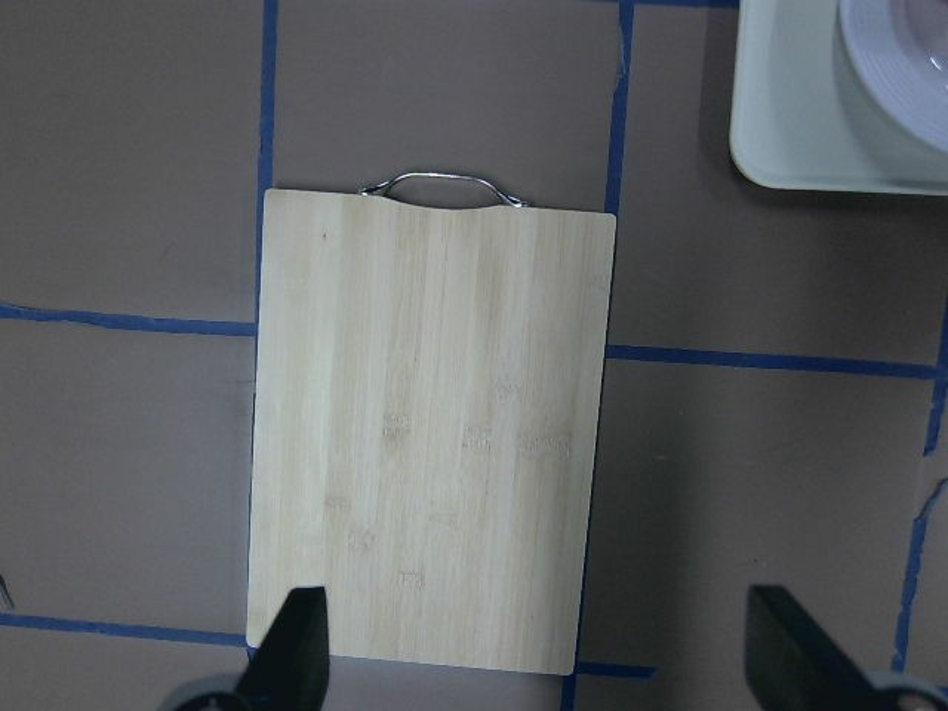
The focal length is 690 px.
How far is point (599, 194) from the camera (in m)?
0.475
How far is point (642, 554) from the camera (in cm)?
50.0
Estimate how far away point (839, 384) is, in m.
0.478
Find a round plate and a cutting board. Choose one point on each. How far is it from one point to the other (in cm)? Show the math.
Round plate: pixel (896, 70), depth ≈ 45.3 cm
Cutting board: pixel (433, 341), depth ≈ 48.2 cm
Difference across the image ≈ 35.7 cm
Depth difference = 48.2 − 45.3 = 2.9 cm
Straight-line distance = √(difference across the image² + depth difference²) = √(35.7² + 2.9²) = 35.8 cm
